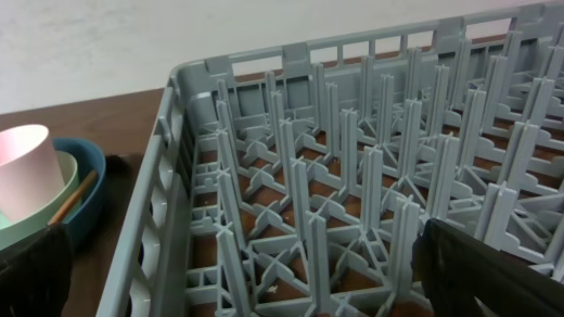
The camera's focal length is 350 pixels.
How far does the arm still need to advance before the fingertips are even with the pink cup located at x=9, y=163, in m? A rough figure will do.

0.19 m.

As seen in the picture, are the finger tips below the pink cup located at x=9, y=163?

Yes.

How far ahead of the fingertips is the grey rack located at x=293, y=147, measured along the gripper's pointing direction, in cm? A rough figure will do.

19 cm.

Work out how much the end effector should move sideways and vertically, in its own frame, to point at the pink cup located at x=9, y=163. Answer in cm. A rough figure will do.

Left by 20 cm and down by 9 cm.

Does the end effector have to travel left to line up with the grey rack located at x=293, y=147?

No.

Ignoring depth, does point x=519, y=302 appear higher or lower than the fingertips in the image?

Lower.

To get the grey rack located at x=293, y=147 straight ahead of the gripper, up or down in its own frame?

Down.

